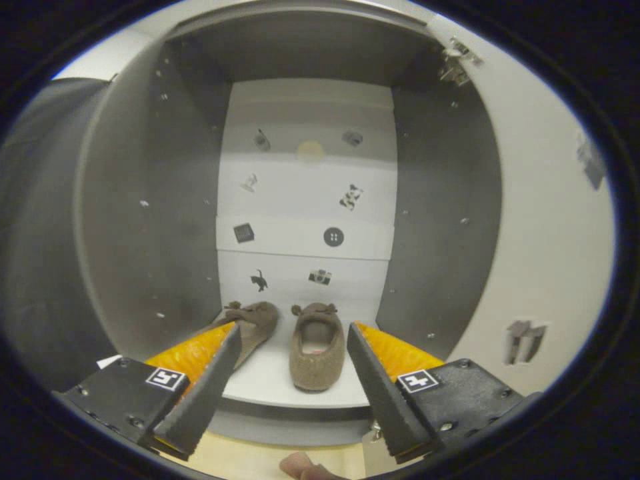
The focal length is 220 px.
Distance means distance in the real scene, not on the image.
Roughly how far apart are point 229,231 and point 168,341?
0.256 m

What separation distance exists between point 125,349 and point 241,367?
0.610 feet

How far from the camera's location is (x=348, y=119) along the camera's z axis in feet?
1.234

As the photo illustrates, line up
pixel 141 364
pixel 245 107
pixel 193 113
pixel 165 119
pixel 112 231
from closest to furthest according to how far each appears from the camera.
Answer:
pixel 141 364
pixel 112 231
pixel 165 119
pixel 193 113
pixel 245 107

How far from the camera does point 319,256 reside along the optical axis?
406 mm

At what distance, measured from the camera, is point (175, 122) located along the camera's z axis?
0.668 feet

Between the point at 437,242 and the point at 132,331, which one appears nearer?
the point at 132,331

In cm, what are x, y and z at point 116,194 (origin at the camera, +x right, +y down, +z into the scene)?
(-18.8, -5.4, 13.3)

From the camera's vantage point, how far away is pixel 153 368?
0.195ft

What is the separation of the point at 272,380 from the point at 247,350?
2.58 inches

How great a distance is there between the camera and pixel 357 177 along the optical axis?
39.4cm

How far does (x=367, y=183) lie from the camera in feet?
1.297

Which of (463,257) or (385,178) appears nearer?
(463,257)

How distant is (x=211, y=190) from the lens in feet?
1.157

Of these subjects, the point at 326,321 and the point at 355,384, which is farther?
the point at 326,321

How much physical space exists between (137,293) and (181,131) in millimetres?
251

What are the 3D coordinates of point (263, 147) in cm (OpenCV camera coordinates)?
(-10.3, -20.7, 37.6)

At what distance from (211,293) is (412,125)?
510 millimetres

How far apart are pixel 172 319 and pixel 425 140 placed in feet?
1.545

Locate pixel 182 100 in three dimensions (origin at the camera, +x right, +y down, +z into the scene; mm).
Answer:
(-187, -237, 202)

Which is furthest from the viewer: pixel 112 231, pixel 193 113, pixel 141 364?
pixel 193 113

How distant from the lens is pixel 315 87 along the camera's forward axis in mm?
359

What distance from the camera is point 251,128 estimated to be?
36.7 centimetres
